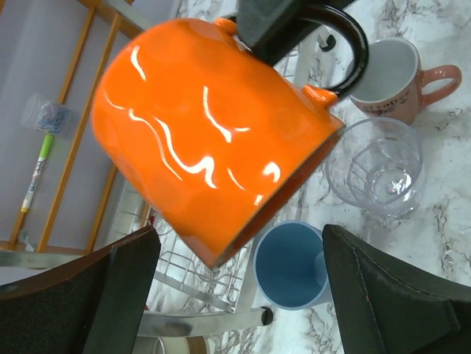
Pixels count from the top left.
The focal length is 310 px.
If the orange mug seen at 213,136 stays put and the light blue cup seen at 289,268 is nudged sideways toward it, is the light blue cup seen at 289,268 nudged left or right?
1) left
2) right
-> 1)
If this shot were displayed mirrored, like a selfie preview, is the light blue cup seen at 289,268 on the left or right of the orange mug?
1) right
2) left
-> 2)
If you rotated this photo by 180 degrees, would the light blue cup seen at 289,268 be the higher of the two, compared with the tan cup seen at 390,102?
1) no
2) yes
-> 2)
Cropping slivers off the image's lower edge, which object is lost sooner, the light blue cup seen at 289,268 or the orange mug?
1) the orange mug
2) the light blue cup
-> 2)
